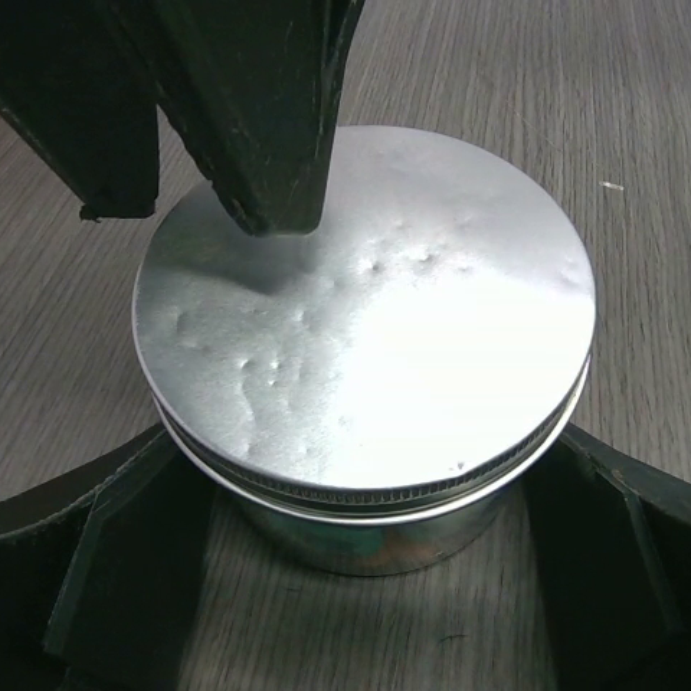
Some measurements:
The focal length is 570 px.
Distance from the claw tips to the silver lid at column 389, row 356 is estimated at 61 millimetres.
